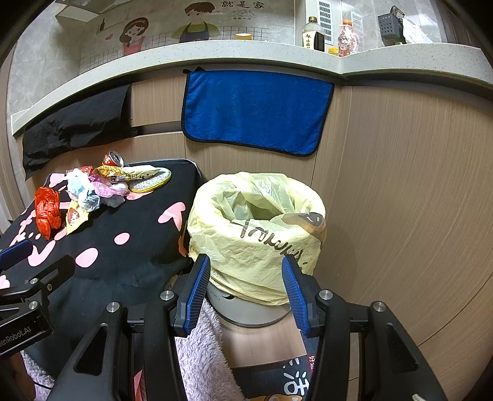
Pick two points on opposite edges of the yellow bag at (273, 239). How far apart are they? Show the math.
True span ≈ 22.7 cm
Edge pixels: (191, 210), (319, 256)
Apparent span = √((319 - 191)² + (256 - 210)²) = 136 px
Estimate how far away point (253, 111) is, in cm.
42.6
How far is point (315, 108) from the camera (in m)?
0.42
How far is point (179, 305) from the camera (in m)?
0.07
